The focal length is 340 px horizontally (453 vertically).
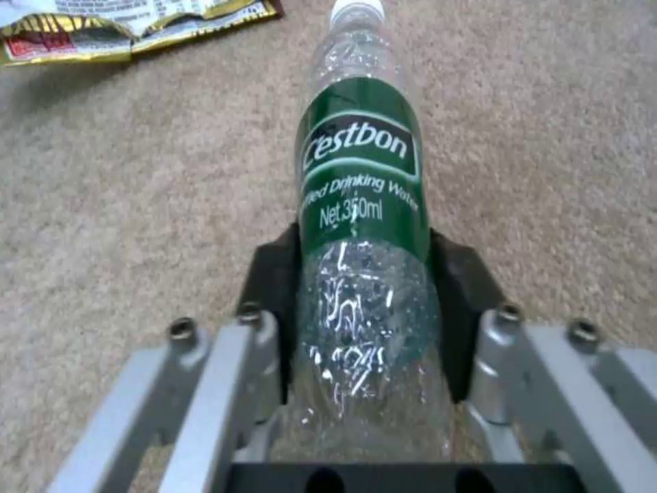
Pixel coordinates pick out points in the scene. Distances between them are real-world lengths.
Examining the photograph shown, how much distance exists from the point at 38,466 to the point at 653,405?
18.7 centimetres

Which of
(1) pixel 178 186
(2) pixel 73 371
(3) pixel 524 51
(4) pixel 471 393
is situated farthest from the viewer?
(3) pixel 524 51

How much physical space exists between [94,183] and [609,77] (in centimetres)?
34.1

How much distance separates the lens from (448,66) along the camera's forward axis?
0.241m

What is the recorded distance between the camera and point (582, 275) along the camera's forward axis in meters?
0.159

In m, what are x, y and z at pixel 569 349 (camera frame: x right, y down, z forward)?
(0.051, 0.016, 0.070)

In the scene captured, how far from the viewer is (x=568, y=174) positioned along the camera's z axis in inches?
7.46

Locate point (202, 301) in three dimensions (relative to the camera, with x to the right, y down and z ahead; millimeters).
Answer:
(-59, 19, 157)

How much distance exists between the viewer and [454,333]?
0.093 m

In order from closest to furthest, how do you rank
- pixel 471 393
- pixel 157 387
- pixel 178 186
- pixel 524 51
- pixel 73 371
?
pixel 157 387 < pixel 471 393 < pixel 73 371 < pixel 178 186 < pixel 524 51

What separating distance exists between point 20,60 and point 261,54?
5.87 inches

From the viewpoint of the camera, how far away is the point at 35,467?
12.6 centimetres

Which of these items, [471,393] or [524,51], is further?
[524,51]

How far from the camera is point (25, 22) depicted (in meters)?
0.212

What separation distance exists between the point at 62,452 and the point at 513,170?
0.783 ft

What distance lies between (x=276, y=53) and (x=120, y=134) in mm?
117

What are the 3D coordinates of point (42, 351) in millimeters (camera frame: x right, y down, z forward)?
(-127, 35, 148)

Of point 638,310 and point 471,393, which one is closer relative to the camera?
point 471,393

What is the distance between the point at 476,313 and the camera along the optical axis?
85 millimetres

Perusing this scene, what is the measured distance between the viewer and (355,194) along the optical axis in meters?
0.104

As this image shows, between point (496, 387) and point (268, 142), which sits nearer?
point (496, 387)

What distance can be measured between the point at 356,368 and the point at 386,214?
0.036 meters

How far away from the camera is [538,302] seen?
15.3cm
